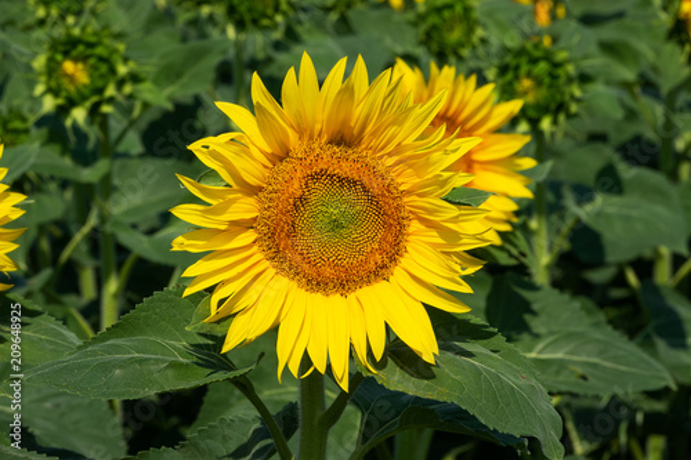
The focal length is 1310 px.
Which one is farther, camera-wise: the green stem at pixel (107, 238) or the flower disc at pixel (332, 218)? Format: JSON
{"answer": "green stem"}
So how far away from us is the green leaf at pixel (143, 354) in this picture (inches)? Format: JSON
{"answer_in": 29.9}
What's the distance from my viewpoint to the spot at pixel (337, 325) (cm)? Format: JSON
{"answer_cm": 76.9}
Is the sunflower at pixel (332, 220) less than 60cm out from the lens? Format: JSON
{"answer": false}
